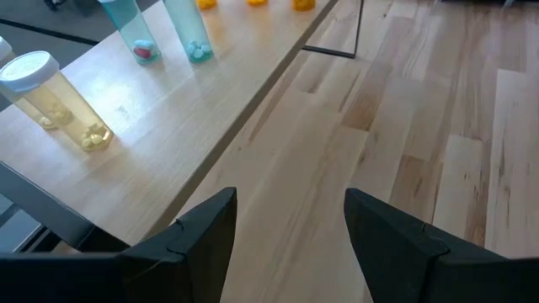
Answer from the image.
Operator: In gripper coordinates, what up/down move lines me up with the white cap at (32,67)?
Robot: 50 mm up
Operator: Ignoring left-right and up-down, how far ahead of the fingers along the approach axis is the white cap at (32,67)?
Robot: 51 mm
